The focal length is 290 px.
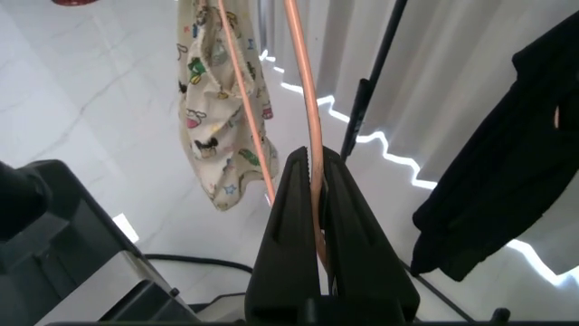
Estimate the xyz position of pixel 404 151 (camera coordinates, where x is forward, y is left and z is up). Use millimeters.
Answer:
(1433, -582, 65)

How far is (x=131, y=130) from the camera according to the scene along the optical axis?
4.970 ft

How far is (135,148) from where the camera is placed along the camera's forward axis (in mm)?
1457

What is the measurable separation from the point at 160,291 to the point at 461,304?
1.203 meters

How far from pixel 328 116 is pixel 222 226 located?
84.2 cm

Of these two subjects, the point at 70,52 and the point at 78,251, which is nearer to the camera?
the point at 78,251

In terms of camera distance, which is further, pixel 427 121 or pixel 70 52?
pixel 70 52

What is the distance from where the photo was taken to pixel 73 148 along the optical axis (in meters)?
1.419

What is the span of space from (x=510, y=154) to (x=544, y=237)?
2.847ft

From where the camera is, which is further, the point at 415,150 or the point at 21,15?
the point at 21,15

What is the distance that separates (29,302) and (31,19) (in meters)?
2.537

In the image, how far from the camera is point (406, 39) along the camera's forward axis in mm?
1135

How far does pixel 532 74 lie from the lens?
19.93 inches

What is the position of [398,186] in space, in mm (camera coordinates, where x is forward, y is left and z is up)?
(1398, -537, -106)

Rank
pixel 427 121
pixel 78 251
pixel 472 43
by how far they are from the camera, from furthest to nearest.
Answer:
pixel 427 121
pixel 472 43
pixel 78 251

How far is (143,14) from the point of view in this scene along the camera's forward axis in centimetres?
211.5

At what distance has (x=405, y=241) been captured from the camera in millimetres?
1260

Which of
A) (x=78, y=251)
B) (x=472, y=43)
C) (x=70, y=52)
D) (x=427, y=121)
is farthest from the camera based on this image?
(x=70, y=52)

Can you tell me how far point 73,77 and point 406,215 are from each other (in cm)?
198.4

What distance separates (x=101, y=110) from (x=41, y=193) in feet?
4.652

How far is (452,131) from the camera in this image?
1.168m

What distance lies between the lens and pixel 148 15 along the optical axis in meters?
2.112

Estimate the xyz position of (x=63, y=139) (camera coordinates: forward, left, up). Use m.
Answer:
(1.445, 1.115, 0.131)
